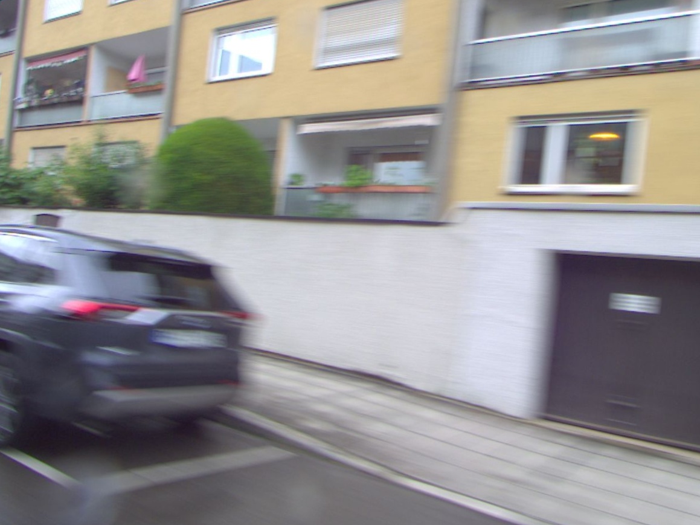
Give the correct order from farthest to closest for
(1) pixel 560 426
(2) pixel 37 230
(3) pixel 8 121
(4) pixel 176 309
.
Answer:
(3) pixel 8 121
(2) pixel 37 230
(1) pixel 560 426
(4) pixel 176 309

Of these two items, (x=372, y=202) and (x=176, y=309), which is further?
(x=372, y=202)

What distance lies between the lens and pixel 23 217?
50.6 feet

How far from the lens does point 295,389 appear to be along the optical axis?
25.8 ft

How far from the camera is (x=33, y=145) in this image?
22.6m

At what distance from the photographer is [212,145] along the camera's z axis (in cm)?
1270

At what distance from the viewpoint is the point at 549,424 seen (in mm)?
7084

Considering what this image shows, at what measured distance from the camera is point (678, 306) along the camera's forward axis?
6.33 metres

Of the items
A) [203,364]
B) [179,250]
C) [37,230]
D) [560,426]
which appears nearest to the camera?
[203,364]

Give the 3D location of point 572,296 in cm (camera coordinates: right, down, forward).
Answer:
(279, 41, 717)

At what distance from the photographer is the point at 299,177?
15.0 meters

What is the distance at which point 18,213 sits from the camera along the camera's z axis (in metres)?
15.6

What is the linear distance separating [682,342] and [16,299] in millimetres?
6485

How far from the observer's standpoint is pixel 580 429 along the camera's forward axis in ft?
22.5

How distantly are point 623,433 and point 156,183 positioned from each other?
9.96 meters

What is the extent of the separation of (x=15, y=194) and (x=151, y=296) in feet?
41.2

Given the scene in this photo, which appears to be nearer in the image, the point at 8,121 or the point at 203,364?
the point at 203,364

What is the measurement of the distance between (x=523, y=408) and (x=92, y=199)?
10.6m

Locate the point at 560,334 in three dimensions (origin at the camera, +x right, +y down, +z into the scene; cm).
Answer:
(265, 87, 719)

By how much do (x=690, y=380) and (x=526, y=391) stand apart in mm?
1884

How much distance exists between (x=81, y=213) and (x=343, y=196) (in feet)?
18.9

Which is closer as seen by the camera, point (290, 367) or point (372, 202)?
point (290, 367)

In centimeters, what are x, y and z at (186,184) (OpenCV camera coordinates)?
(-311, -144, 1224)
